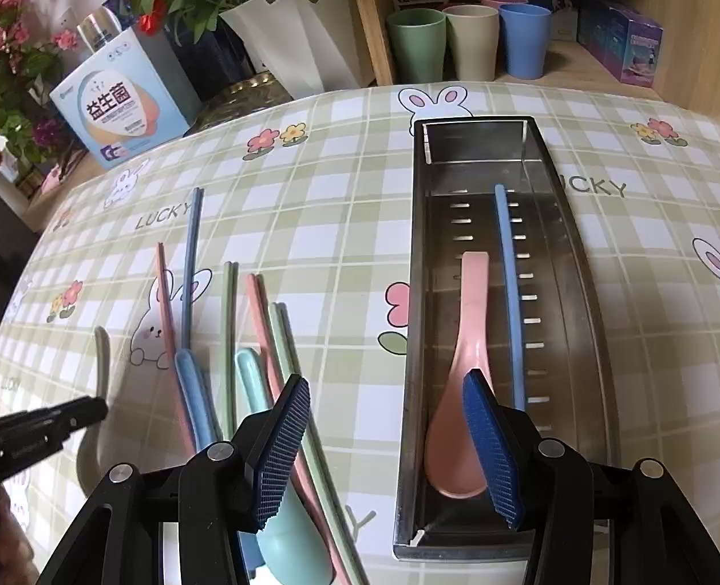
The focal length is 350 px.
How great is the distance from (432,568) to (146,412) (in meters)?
0.22

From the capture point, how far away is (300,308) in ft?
0.78

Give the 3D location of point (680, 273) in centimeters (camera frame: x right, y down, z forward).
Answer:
(22.8, -1.5, 17.5)

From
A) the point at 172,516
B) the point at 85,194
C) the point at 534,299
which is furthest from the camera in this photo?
the point at 85,194

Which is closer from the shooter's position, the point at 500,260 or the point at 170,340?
the point at 500,260

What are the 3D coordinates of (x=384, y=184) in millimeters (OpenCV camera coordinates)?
(19, -90, 284)

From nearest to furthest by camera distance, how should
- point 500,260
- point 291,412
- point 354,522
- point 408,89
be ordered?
point 291,412, point 354,522, point 500,260, point 408,89

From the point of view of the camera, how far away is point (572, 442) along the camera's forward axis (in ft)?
0.49

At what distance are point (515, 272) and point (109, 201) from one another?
1.799 feet

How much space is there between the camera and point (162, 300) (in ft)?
0.91

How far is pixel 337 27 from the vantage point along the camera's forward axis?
1.068ft

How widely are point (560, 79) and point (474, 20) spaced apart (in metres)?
0.16

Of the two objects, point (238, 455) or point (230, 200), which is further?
point (230, 200)

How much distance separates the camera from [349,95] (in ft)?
1.18

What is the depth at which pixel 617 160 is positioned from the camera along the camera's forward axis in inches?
9.60

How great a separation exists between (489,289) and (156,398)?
9.75 inches

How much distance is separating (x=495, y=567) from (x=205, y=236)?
334mm

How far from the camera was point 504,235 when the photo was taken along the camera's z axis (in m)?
0.22

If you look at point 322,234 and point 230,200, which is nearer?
point 322,234

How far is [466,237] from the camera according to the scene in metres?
0.24

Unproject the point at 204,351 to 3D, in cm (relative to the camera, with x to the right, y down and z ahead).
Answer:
(-11.4, 4.2, 23.8)

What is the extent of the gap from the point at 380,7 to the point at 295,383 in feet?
1.32

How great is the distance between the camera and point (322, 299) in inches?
9.28
